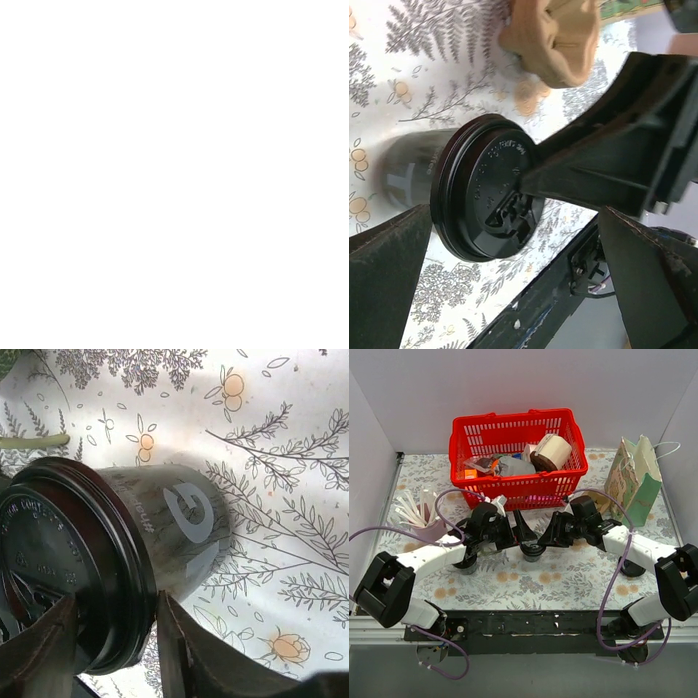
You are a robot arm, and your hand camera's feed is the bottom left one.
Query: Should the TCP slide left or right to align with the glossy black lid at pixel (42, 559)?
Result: left
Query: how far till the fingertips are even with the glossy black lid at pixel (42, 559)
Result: 14 millimeters
